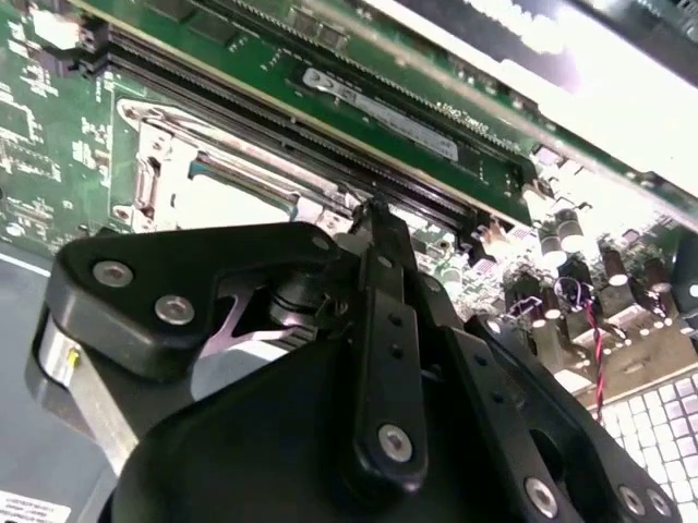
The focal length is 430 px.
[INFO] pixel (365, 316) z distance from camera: 9.0 cm
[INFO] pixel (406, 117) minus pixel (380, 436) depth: 6.2 cm
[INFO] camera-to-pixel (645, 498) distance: 8.1 cm
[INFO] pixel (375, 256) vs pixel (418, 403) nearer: pixel (418, 403)
